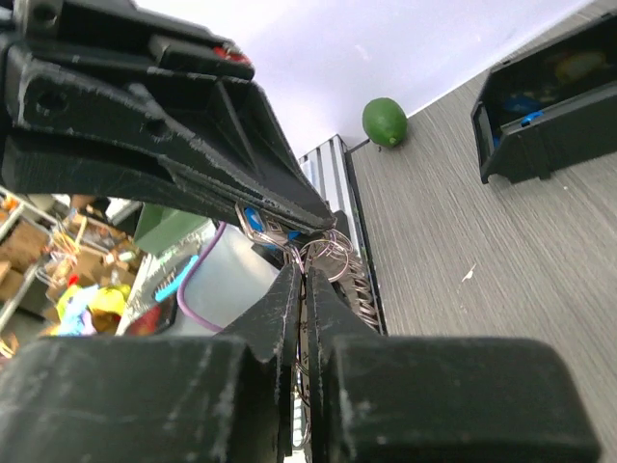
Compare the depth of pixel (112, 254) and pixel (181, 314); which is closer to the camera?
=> pixel (181, 314)
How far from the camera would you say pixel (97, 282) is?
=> ~2.89 meters
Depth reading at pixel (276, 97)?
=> ~0.65 meters
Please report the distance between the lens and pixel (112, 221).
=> ~1.36 meters
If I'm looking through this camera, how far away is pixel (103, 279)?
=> ~2.83 meters
